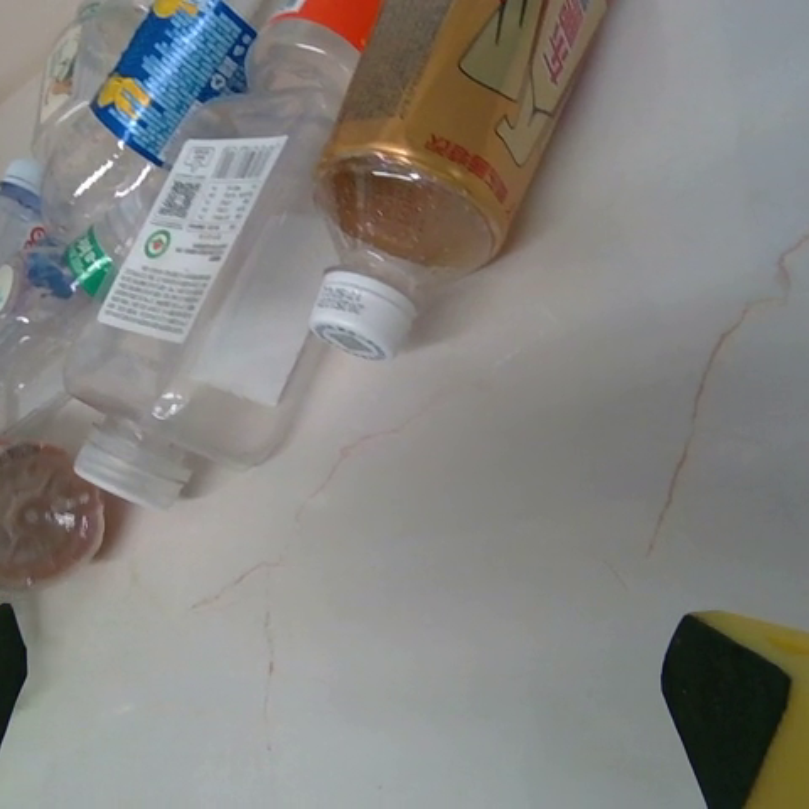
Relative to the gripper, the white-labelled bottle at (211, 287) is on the left.
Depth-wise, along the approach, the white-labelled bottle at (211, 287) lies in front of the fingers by 14.8 cm.
